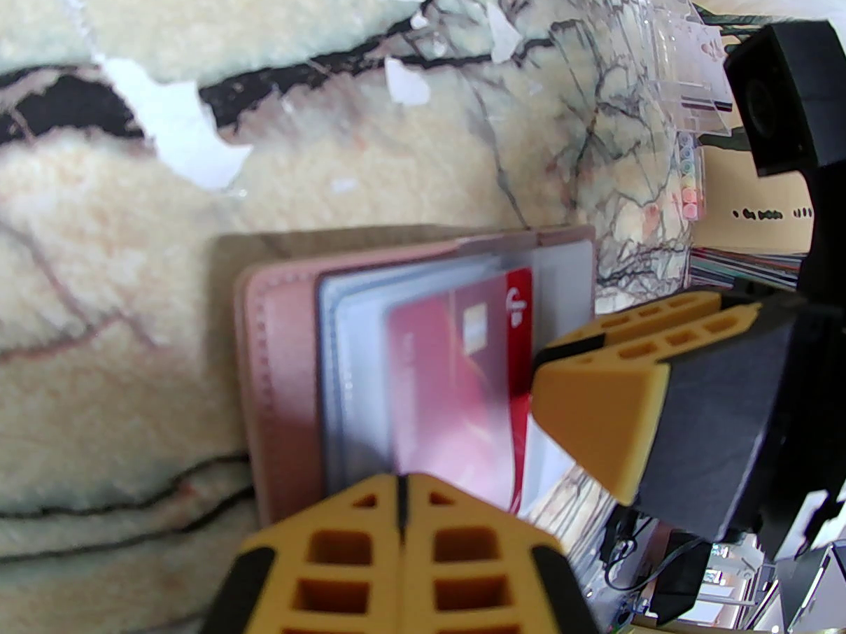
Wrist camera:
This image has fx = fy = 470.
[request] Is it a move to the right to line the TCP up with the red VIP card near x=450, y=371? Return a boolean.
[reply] true
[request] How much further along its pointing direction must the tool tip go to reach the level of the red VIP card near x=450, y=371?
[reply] 0.02 metres
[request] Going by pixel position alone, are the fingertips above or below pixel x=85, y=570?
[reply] above
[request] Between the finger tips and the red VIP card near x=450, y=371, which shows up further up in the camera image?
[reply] the red VIP card near x=450, y=371
